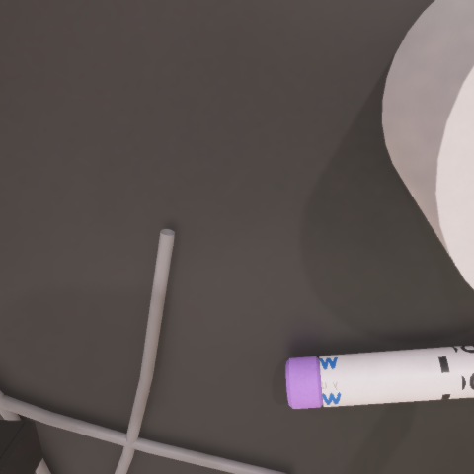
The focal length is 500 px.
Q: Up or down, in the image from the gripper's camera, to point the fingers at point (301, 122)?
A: Needs to go up.
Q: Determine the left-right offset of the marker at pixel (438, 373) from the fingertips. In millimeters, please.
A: Around 40 mm right.
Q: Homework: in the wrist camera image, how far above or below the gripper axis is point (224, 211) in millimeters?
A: That's 27 mm up, gripper frame.
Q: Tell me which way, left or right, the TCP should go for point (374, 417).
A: I'm going with right.
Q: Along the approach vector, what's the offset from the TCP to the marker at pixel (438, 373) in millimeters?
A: I'd say 39 mm.
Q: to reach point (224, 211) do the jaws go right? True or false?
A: false
